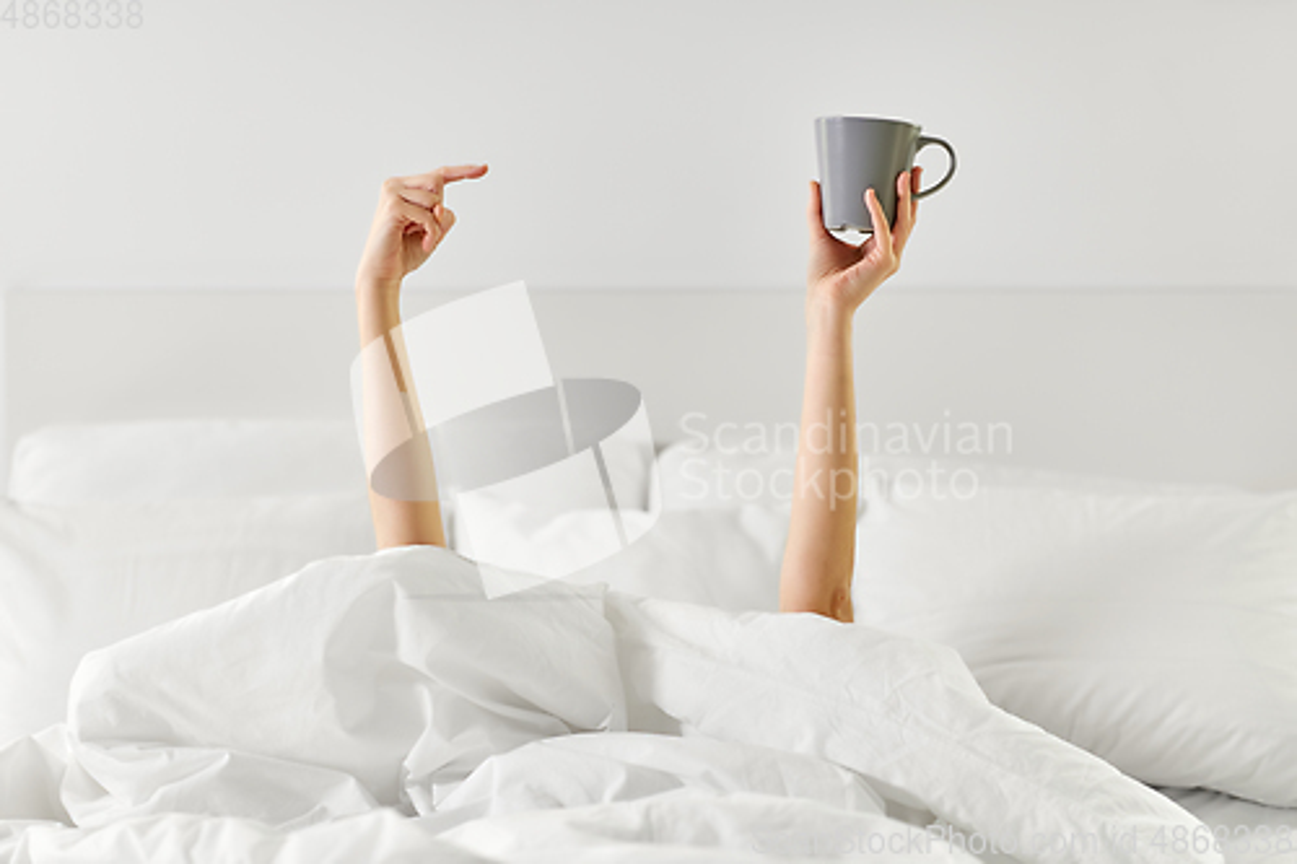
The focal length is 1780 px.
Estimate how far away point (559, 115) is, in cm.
189.4
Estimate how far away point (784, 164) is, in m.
1.895
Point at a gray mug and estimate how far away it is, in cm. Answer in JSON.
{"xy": [867, 167], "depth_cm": 147.6}
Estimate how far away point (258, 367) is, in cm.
187.6
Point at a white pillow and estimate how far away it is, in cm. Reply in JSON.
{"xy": [875, 478], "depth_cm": 175.1}
